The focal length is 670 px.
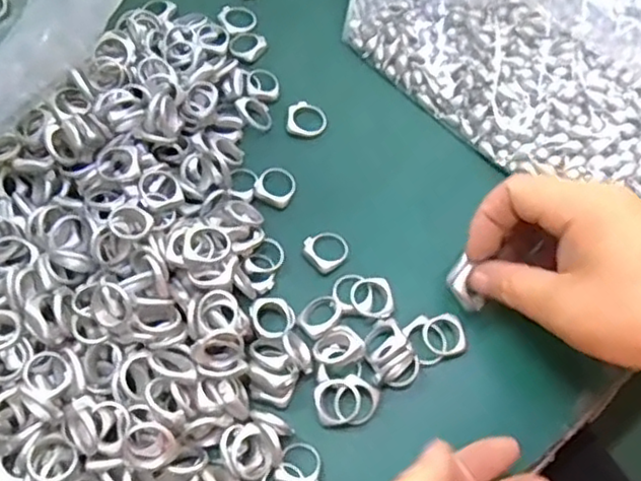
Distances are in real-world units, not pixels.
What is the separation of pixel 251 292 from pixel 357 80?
0.155m

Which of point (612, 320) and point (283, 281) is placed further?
point (283, 281)

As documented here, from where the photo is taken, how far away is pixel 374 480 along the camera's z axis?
1.013 feet

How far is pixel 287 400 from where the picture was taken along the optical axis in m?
0.319

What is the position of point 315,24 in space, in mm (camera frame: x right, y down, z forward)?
(-3, -138, 429)

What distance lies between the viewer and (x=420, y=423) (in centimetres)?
32.1

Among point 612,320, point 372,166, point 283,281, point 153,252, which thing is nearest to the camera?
point 612,320

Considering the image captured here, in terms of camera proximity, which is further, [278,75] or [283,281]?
[278,75]

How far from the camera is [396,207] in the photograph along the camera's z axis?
37.3cm

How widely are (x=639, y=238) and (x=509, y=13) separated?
0.197 meters

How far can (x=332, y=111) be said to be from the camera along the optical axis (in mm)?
400

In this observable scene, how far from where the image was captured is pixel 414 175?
38.5 centimetres

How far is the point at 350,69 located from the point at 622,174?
0.552 ft

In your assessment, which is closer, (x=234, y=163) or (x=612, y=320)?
(x=612, y=320)

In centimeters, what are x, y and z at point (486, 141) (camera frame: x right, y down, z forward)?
(9.5, -5.6, 38.2)

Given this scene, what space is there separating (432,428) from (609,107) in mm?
202

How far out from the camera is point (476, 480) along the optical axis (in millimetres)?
285

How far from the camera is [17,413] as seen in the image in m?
0.302

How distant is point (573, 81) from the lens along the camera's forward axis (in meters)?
0.381

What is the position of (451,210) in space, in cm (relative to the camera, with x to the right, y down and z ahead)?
(7.3, -1.7, 37.1)

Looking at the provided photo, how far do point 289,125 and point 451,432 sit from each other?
19.2 cm

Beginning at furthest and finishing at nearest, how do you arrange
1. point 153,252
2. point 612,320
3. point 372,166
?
point 372,166, point 153,252, point 612,320
